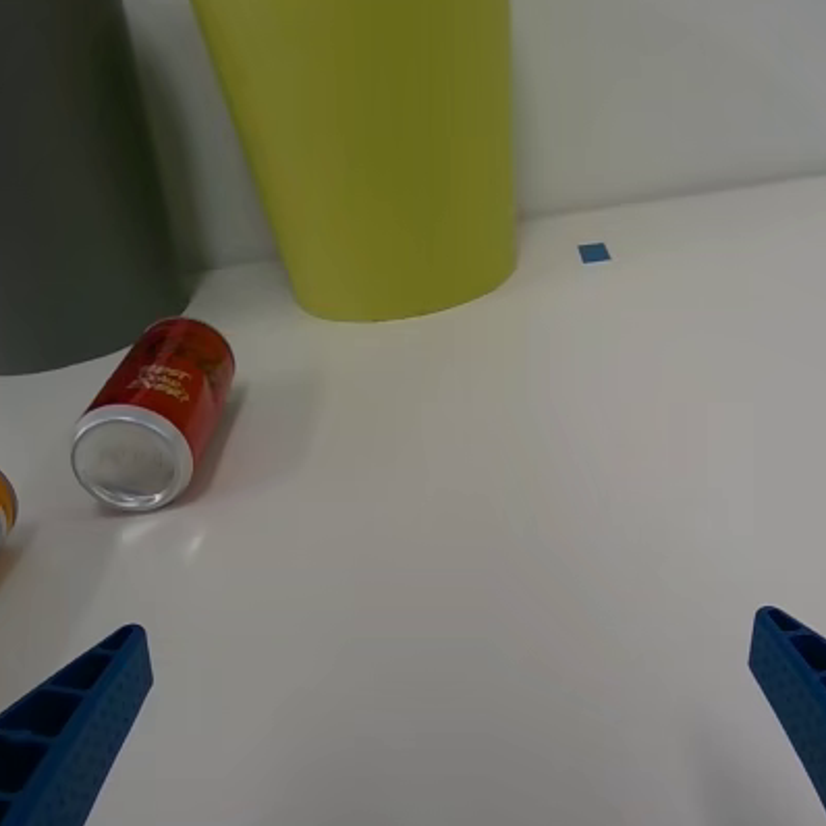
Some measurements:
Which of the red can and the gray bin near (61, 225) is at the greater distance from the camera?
Farther: the gray bin
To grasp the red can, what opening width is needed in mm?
That'd be about 49 mm.
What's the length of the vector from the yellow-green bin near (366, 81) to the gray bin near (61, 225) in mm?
Approximately 213 mm.
